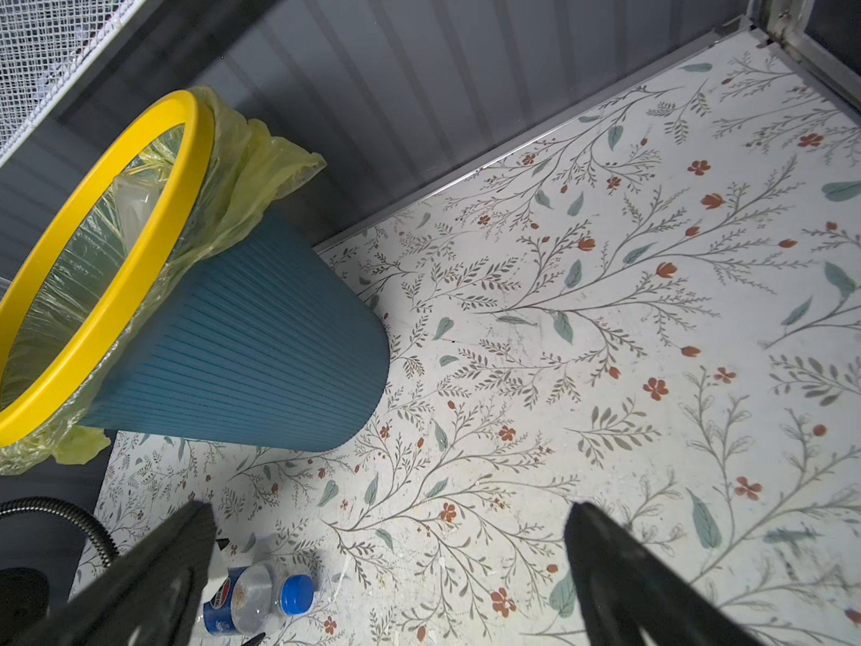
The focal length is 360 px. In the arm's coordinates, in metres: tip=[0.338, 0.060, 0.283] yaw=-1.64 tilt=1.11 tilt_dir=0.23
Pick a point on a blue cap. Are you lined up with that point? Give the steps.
Blue cap: at (296, 593)
Spot straight below the gripper: (557, 545)
Error right in the picture ≈ -0.246 m
Error up in the picture ≈ -0.033 m
Picture right, in the arm's axes = (cos(yaw), sin(yaw)) = (cos(-1.64), sin(-1.64)) = (-0.069, -0.998)
Picture up, in the arm's axes = (-sin(yaw), cos(yaw)) = (0.998, -0.069)
Move = error right × picture right + error up × picture up = -0.246 × (-0.069, -0.998) + (-0.033) × (0.998, -0.069) = (-0.016, 0.248) m
New position = tip + move = (0.338, 0.060) + (-0.016, 0.248) = (0.322, 0.308) m
Length of the move = √((-0.016)² + 0.248²) = 0.249 m
Lined up (within 0.02 m)? 0.249 ≥ 0.02, so no
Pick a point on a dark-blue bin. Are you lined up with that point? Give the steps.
Dark-blue bin: at (256, 359)
Spot straight below the gripper: (557, 545)
Error right in the picture ≈ -0.166 m
Error up in the picture ≈ 0.118 m
Picture right, in the arm's axes = (cos(yaw), sin(yaw)) = (cos(-1.64), sin(-1.64)) = (-0.069, -0.998)
Picture up, in the arm's axes = (-sin(yaw), cos(yaw)) = (0.998, -0.069)
Move = error right × picture right + error up × picture up = -0.166 × (-0.069, -0.998) + 0.118 × (0.998, -0.069) = (0.129, 0.158) m
New position = tip + move = (0.338, 0.060) + (0.129, 0.158) = (0.467, 0.218) m
Length of the move = √(0.129² + 0.158²) = 0.204 m
Lined up (within 0.02 m)? 0.204 ≥ 0.02, so no
